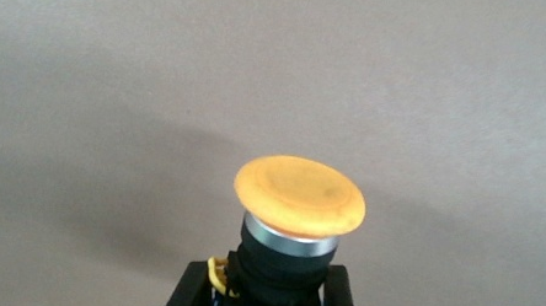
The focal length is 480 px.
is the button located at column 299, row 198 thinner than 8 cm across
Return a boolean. true
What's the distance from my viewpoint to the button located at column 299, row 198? roughly 12.7 cm
